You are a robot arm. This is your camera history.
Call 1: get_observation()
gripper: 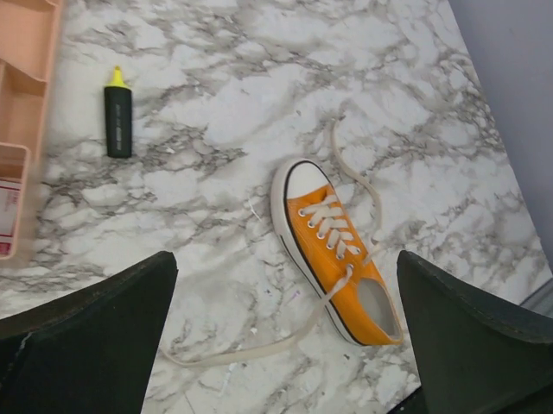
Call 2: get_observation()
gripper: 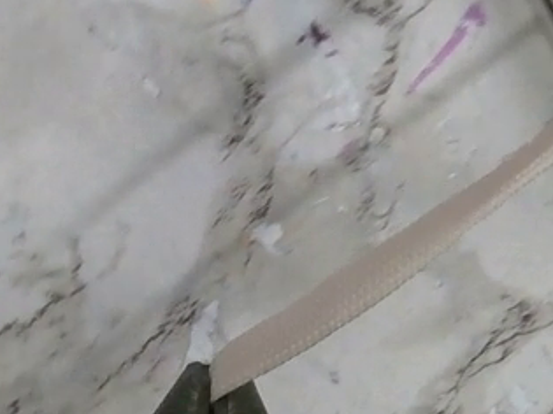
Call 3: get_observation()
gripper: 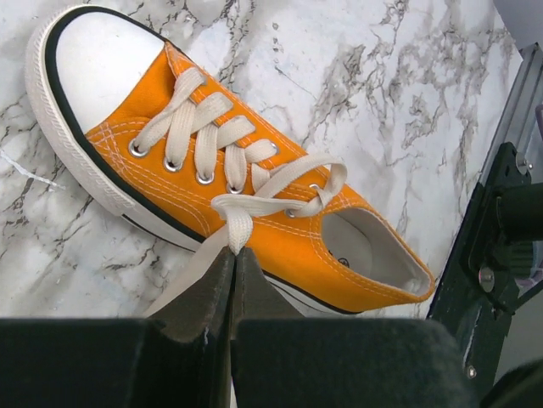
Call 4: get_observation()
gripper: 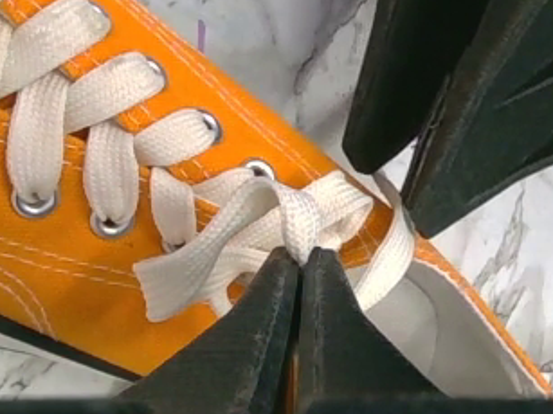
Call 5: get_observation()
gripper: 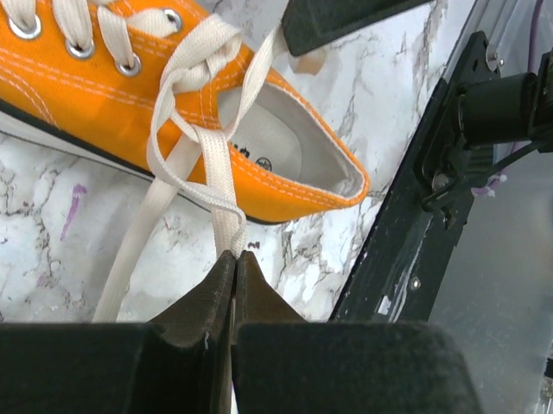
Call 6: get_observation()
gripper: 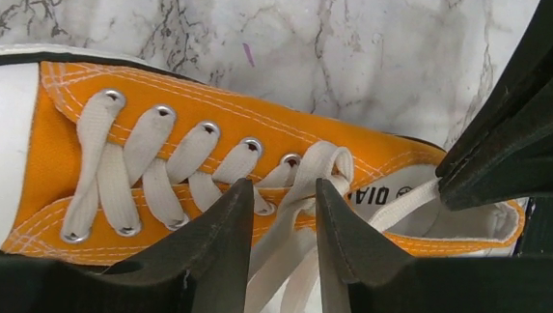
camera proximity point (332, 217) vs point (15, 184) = point (332, 217)
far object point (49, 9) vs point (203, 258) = point (49, 9)
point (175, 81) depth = 6.2 inches
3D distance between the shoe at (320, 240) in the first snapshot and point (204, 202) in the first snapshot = 5.6 inches
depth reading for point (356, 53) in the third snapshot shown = 13.1 inches
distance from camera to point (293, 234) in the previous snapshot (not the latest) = 10.1 inches
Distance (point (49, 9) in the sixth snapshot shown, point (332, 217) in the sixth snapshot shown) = 5.8 inches
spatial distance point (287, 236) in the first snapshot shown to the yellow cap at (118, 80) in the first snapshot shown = 9.8 inches
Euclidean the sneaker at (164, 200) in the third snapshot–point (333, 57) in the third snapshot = 8.3 inches
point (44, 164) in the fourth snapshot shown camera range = 6.4 inches
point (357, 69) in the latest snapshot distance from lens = 9.0 inches
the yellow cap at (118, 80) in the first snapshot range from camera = 16.0 inches
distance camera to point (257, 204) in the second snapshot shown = 7.0 inches
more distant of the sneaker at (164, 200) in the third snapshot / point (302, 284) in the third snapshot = point (302, 284) in the third snapshot
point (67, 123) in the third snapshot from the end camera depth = 6.5 inches
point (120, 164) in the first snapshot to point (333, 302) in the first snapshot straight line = 11.1 inches
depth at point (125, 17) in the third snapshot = 6.7 inches
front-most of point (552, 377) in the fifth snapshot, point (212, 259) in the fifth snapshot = point (212, 259) in the fifth snapshot
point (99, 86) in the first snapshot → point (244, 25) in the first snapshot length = 8.3 inches
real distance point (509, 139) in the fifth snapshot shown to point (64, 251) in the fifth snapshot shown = 14.9 inches
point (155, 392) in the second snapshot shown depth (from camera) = 7.2 inches
